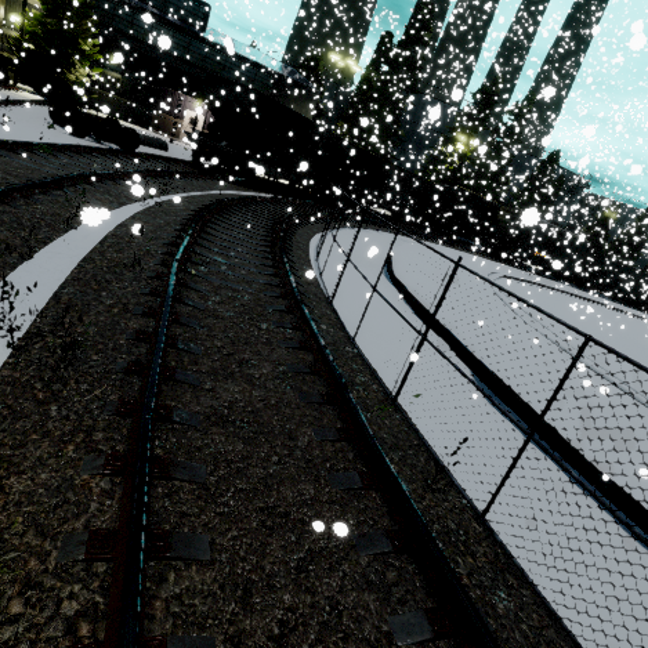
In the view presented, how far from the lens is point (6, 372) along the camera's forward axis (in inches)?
157

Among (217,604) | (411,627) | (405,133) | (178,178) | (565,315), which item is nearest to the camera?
(217,604)

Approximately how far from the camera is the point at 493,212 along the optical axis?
1881 inches

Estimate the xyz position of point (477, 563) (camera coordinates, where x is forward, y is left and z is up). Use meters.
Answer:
(3.64, -1.29, -1.99)

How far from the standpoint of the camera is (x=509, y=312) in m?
15.7

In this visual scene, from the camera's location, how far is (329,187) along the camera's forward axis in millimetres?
31637

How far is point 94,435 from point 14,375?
114 centimetres

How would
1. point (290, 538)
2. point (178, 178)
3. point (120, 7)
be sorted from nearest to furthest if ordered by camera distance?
1. point (290, 538)
2. point (178, 178)
3. point (120, 7)

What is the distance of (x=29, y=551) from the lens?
255 cm

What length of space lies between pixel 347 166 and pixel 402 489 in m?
30.5

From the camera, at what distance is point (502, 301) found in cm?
1767

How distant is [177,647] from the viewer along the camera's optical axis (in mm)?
2288

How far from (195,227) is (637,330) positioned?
3268 centimetres

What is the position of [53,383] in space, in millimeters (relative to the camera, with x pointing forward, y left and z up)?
(3973, 2345, -515)

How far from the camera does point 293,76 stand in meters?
38.7

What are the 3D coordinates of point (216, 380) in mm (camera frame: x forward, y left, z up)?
(4827, 1148, -607)

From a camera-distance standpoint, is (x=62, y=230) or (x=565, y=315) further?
(x=565, y=315)

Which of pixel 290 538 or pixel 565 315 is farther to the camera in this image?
pixel 565 315

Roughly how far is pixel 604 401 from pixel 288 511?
880 centimetres

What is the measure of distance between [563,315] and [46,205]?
2326 centimetres

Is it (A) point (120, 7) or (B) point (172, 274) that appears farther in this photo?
(A) point (120, 7)

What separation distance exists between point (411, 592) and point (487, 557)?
3.44 feet

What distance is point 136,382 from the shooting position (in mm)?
4284
